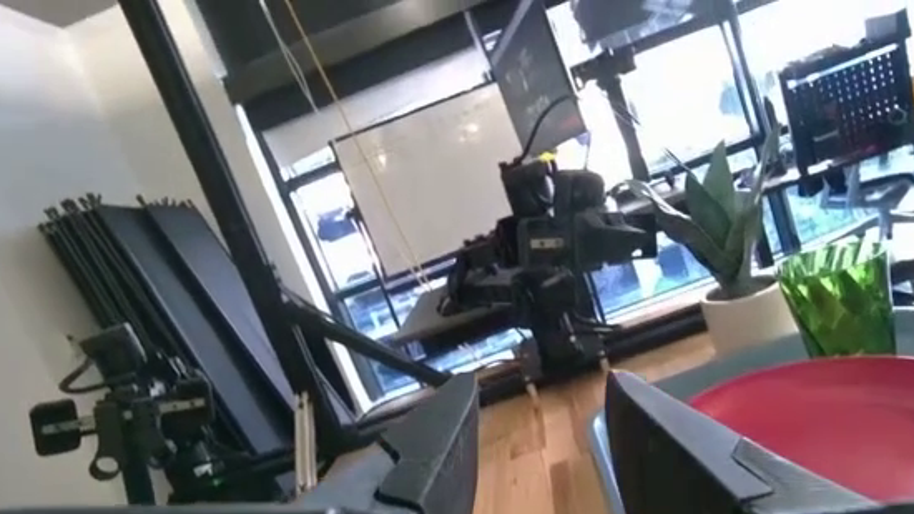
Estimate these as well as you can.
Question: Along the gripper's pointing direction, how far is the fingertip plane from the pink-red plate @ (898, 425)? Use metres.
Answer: 0.25 meters

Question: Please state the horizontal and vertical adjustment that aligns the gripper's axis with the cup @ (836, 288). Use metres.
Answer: 0.28 meters right, then 0.09 meters down

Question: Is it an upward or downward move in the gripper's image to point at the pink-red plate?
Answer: down

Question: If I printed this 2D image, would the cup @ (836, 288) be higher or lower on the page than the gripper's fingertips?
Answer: higher

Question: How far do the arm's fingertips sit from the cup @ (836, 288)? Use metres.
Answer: 0.45 meters

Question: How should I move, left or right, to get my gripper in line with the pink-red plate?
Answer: right

